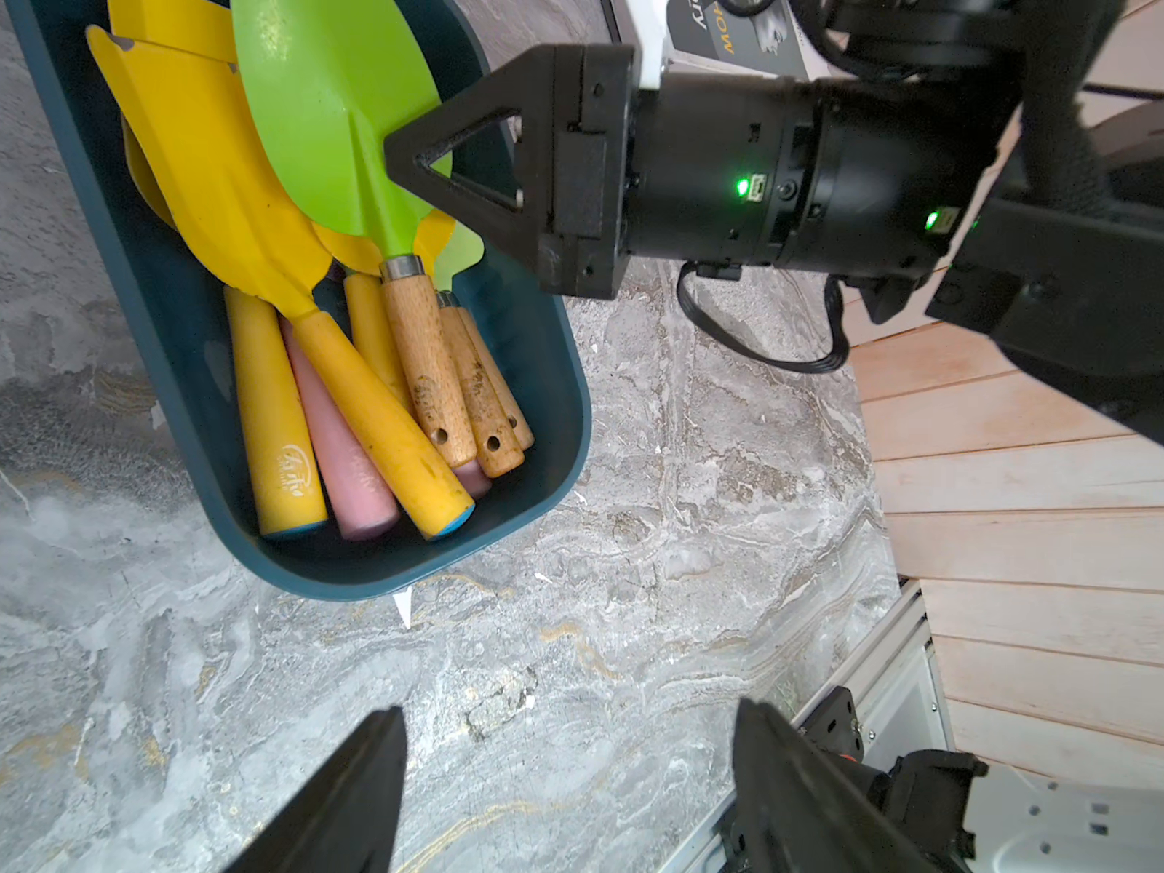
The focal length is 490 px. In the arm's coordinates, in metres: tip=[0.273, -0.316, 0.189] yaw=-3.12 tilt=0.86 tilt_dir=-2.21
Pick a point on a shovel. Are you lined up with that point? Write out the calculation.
Shovel: pixel (245, 228)
Where the gripper would land, going straight down: (359, 615)
Error right in the picture ≈ -0.061 m
Error up in the picture ≈ 0.140 m
Picture right, in the arm's axes = (cos(yaw), sin(yaw)) = (cos(-3.12), sin(-3.12)) = (-1.000, -0.022)
Picture up, in the arm's axes = (-sin(yaw), cos(yaw)) = (0.022, -1.000)
Move = error right × picture right + error up × picture up = -0.061 × (-1.000, -0.022) + 0.140 × (0.022, -1.000) = (0.064, -0.139) m
New position = tip + move = (0.273, -0.316) + (0.064, -0.139) = (0.337, -0.455) m
Distance to move = √(0.064² + (-0.139)²) = 0.153 m
Lined up (within 0.02 m)? 0.153 ≥ 0.02, so no
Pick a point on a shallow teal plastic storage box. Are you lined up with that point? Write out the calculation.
Shallow teal plastic storage box: pixel (532, 325)
Where the gripper would land, going straight down: (359, 615)
Error right in the picture ≈ 0.060 m
Error up in the picture ≈ 0.131 m
Picture right, in the arm's axes = (cos(yaw), sin(yaw)) = (cos(-3.12), sin(-3.12)) = (-1.000, -0.022)
Picture up, in the arm's axes = (-sin(yaw), cos(yaw)) = (0.022, -1.000)
Move = error right × picture right + error up × picture up = 0.060 × (-1.000, -0.022) + 0.131 × (0.022, -1.000) = (-0.057, -0.132) m
New position = tip + move = (0.273, -0.316) + (-0.057, -0.132) = (0.216, -0.448) m
Distance to move = √((-0.057)² + (-0.132)²) = 0.144 m
Lined up (within 0.02 m)? 0.144 ≥ 0.02, so no
